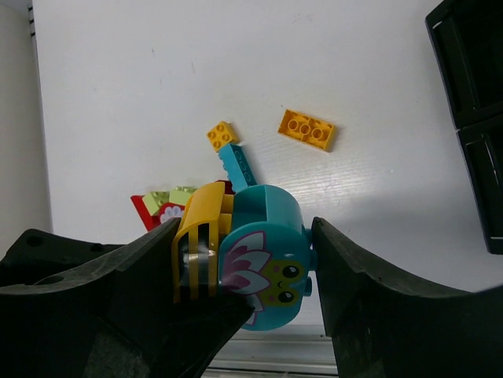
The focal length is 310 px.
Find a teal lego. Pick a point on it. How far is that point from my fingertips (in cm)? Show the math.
Where the fingertips would meet: at (246, 226), depth ≈ 14.9 cm
Teal lego: at (240, 175), depth ≈ 39.1 cm
Ahead = object depth - fingertip depth = 39.1 - 14.9 = 24.2 cm
Right of the fingertips ≈ -1.7 cm
Down from the fingertips ≈ -3.4 cm
Total distance = sqrt(ahead^2 + right^2 + down^2) = sqrt(24.2^2 + (-1.7)^2 + (-3.4)^2) = 24.5 cm
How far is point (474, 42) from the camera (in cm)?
28.6
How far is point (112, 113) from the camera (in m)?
0.532
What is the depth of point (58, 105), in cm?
59.6
